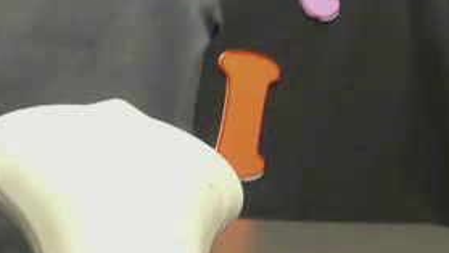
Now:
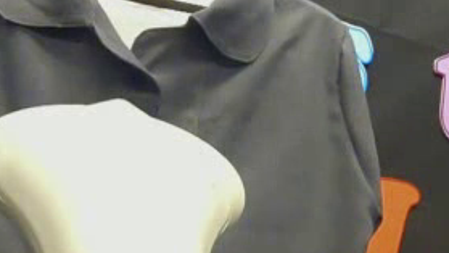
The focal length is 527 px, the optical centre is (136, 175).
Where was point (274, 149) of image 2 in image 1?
out of view
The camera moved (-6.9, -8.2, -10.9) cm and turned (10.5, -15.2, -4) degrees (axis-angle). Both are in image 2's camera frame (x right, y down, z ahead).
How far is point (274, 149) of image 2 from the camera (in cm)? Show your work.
Same point in image 1: out of view, so can't triangulate
Depth by eye ≈ 44.7 cm
